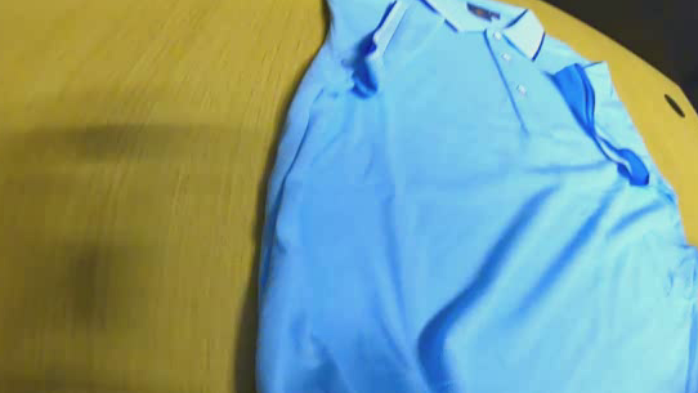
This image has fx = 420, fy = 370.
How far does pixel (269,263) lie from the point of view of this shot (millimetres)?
162

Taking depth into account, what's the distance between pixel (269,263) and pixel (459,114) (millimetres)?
170

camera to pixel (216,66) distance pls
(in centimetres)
22.7

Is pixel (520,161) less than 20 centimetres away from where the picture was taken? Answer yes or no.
No.

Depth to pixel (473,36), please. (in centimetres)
34.2

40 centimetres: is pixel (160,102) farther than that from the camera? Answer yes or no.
No.

